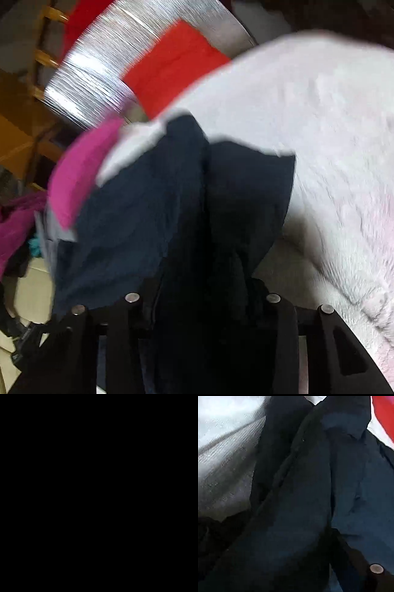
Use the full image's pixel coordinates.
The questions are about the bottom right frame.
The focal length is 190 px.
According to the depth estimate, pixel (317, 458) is 12.9 centimetres from the camera.
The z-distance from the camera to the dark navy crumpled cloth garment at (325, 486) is 12.3 centimetres.
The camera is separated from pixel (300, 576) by 9.5 centimetres.
